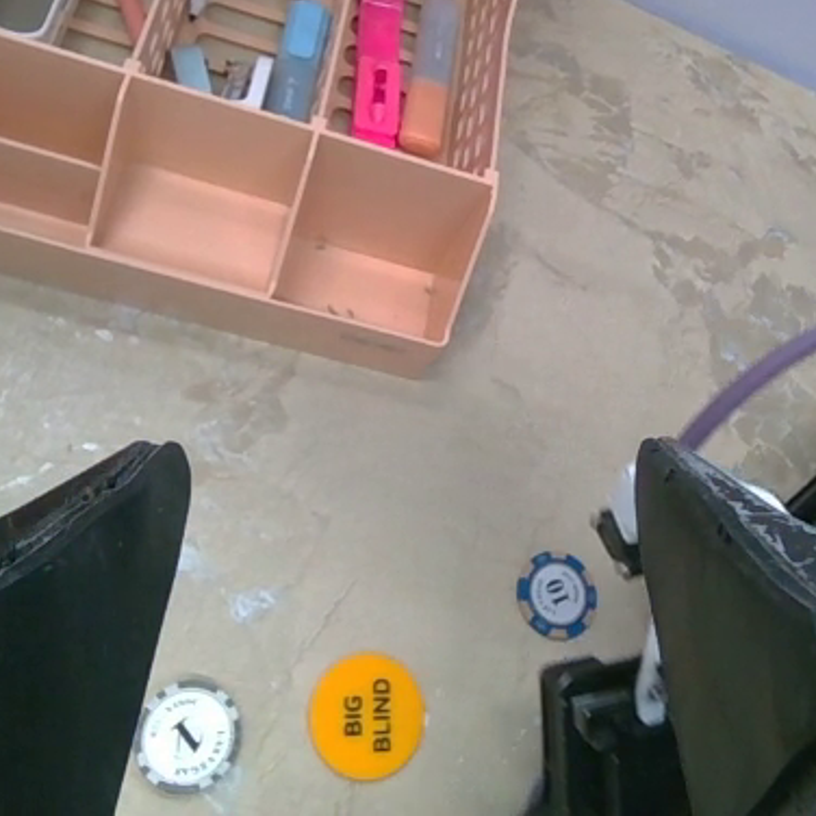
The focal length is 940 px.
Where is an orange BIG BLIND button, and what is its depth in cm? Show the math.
Location: (370, 702)
Endpoints: (309, 717), (424, 717)
Apparent span = 424 − 309 = 115 px
Actual span ≈ 4.8 cm
Distance from the camera = focal length × actual span ÷ apparent span = 940 × 4.8 ÷ 115 = 39.2 cm
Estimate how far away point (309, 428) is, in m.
0.43
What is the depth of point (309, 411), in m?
0.44
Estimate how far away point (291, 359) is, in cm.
44.4
